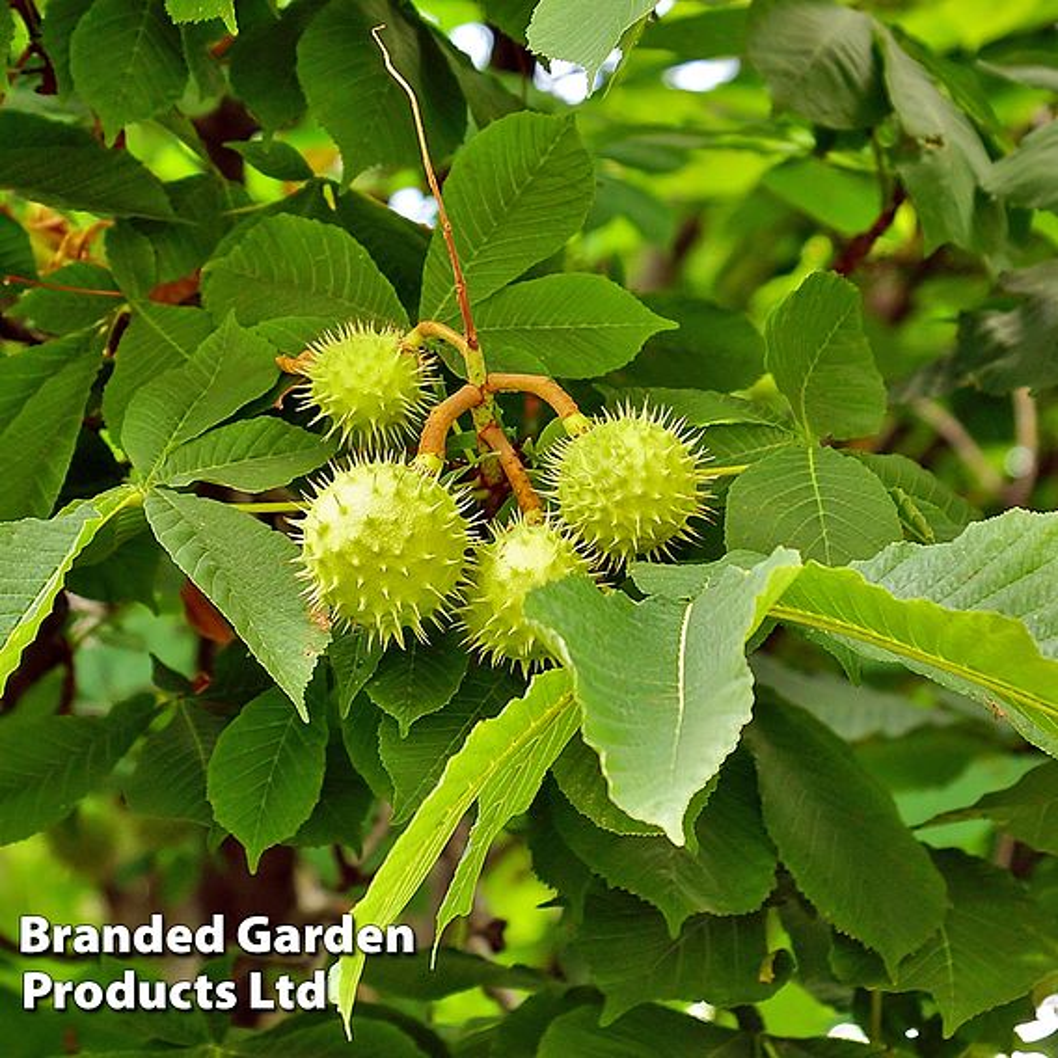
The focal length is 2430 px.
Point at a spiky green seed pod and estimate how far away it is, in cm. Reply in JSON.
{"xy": [384, 548], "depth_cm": 70.0}
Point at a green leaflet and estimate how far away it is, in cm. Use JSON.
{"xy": [466, 783], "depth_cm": 61.8}
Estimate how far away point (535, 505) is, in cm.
72.6
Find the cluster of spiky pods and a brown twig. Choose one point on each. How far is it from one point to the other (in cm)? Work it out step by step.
Cluster of spiky pods: at (431, 522), depth: about 70.8 cm
Brown twig: at (434, 190), depth: about 73.7 cm
Difference in the image plane: about 10.1 cm
Depth difference = 73.7 - 70.8 = 2.9 cm
Total distance = sqrt(difference in the image plane^2 + depth difference^2) = sqrt(10.1^2 + 2.9^2) = 10.5 cm
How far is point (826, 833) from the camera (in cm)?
83.1
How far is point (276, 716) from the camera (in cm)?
81.8
